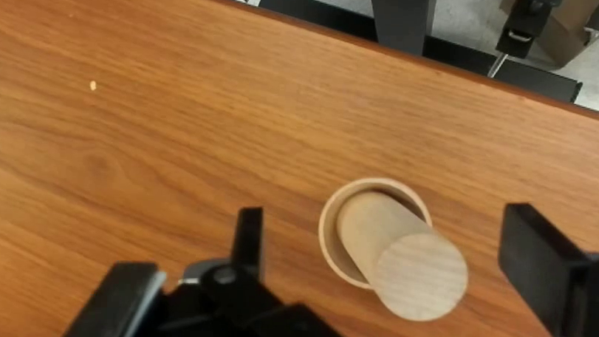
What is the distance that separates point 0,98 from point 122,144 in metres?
0.091

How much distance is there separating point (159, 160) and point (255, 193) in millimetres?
62

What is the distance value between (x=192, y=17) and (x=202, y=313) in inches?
10.08

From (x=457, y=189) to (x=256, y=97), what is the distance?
124 millimetres

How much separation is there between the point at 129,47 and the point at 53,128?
0.228 ft

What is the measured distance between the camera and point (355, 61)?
30.5 centimetres

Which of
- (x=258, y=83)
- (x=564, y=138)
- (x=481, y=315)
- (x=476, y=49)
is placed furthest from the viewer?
(x=476, y=49)

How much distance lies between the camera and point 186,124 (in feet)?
1.051

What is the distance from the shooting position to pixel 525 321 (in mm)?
94

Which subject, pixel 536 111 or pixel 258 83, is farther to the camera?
pixel 258 83

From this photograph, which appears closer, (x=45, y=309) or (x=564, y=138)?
(x=564, y=138)

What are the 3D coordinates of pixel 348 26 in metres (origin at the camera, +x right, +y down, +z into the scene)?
(0.096, -0.277, 1.058)

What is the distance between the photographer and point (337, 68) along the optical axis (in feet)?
1.006

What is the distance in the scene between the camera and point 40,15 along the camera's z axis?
343 millimetres

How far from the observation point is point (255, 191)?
310 millimetres

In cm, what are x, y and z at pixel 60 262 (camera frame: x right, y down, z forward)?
(-14.4, 5.7, 32.6)

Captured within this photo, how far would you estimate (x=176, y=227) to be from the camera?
12.44 inches

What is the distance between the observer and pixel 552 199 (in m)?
0.283

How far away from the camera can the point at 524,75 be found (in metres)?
1.035

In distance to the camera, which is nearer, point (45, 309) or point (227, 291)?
point (227, 291)

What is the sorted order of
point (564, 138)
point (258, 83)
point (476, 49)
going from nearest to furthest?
point (564, 138) < point (258, 83) < point (476, 49)

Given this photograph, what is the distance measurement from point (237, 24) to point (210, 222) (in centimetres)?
11.7

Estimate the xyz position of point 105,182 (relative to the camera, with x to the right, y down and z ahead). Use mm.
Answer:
(-117, 8, 326)
